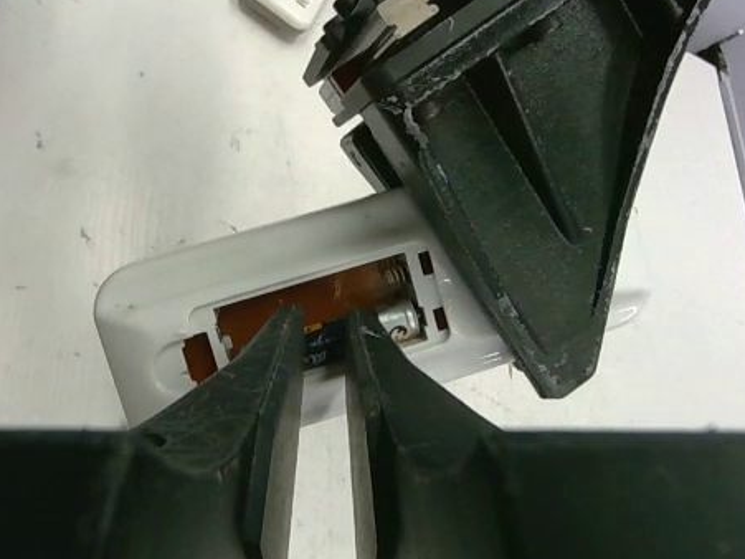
How far is the remote at <149, 313> from the end of the gripper fingers?
A) 0.3 inches B) 1.5 inches C) 3.2 inches D) 0.7 inches

B

